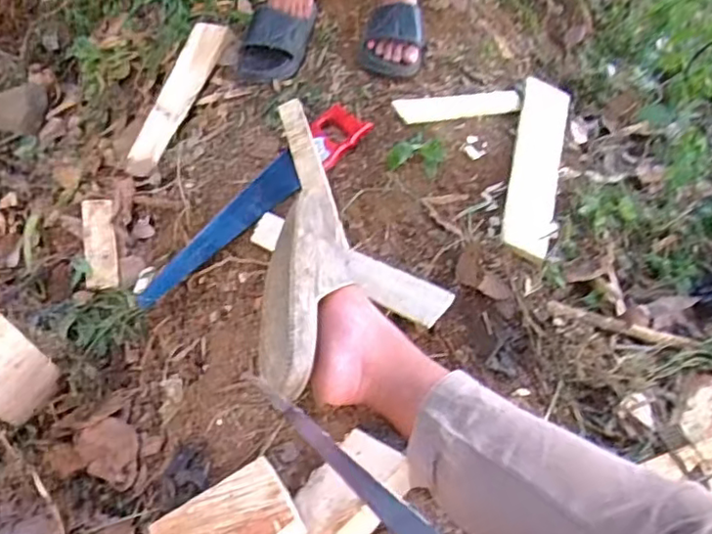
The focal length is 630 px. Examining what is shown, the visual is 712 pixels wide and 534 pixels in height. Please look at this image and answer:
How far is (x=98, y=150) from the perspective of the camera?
127.2 cm

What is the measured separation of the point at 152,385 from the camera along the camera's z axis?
0.917 metres

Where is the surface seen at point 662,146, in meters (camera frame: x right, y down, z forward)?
(0.640, -0.252, 1.312)

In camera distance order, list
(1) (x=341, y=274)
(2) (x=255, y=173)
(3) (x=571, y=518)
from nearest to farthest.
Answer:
(3) (x=571, y=518) → (1) (x=341, y=274) → (2) (x=255, y=173)

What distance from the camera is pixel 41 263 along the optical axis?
1082 mm

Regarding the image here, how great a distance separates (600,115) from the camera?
146.7 centimetres

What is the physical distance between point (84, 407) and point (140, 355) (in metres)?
0.112

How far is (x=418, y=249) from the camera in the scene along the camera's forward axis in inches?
35.84

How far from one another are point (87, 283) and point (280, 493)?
595mm

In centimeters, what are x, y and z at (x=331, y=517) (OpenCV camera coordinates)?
(-2.5, 25.4, 63.6)

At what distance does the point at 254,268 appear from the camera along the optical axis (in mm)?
934

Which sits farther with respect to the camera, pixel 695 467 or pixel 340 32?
pixel 340 32

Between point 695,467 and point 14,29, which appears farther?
point 14,29

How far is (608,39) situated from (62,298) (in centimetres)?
153.6

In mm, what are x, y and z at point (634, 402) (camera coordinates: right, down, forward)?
(367, 179, 828)

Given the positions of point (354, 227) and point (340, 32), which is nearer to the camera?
point (354, 227)

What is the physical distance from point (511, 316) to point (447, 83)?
0.523m

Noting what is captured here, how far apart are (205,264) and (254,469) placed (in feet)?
1.307

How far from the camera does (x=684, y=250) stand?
1074mm

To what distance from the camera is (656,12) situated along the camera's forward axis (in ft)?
6.440

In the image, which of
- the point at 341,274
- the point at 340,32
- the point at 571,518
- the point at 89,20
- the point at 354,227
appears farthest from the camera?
the point at 89,20

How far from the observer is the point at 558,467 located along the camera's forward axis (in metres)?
0.604

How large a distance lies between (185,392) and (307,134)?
46.1 centimetres
